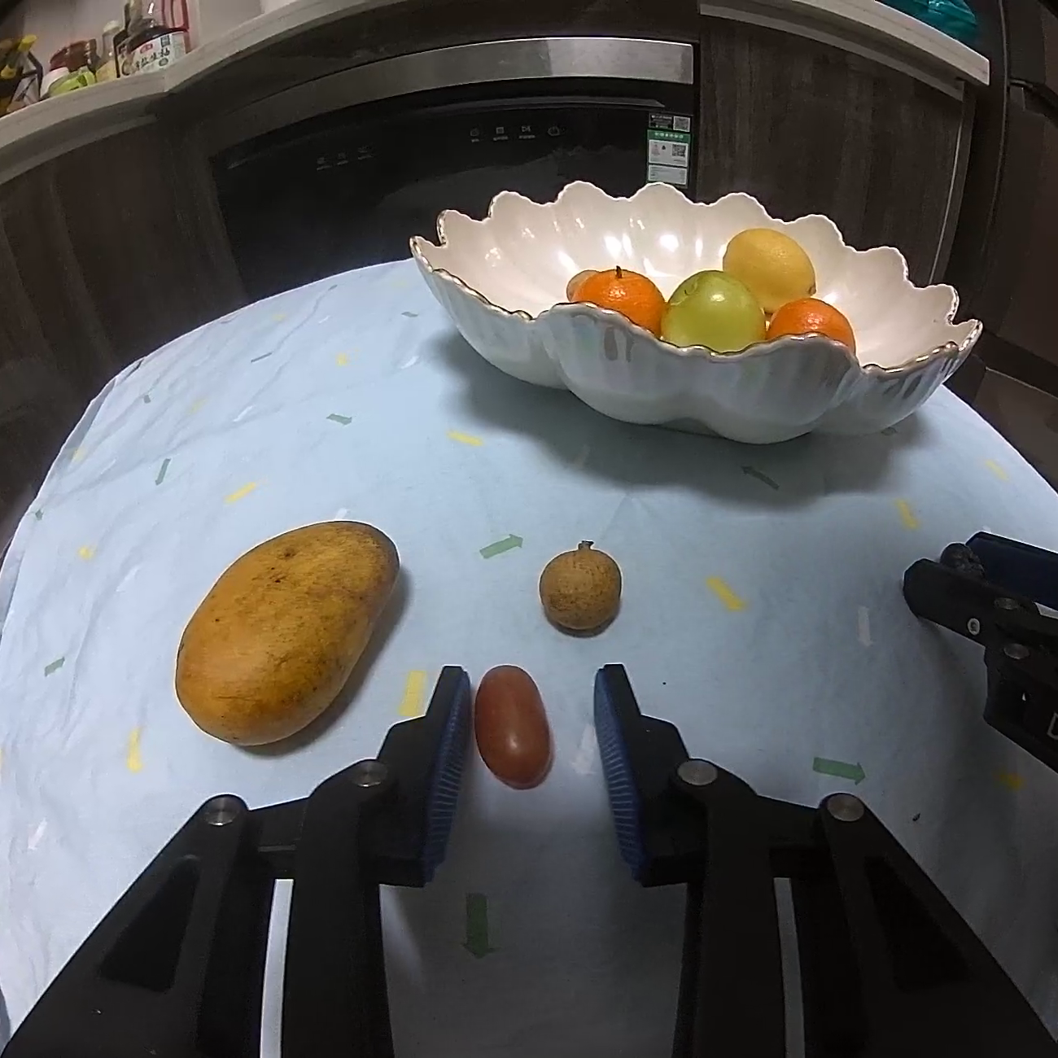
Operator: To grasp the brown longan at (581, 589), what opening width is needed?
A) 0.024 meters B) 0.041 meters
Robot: A
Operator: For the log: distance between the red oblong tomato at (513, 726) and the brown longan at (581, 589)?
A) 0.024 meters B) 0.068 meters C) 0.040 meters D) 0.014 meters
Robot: C
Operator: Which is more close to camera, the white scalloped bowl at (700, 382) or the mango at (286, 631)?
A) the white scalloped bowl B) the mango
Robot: B
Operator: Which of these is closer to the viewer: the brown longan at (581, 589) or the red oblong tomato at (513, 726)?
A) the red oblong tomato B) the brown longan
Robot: A
